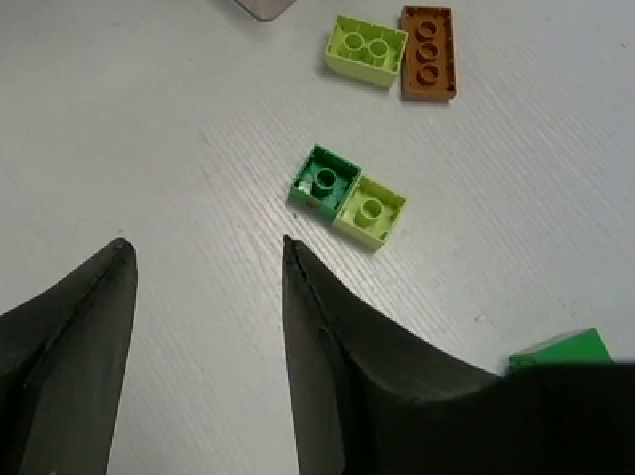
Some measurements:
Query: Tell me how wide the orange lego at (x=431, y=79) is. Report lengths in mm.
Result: I'd say 30 mm.
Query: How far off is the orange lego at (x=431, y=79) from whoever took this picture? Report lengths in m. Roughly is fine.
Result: Somewhere near 0.41 m.
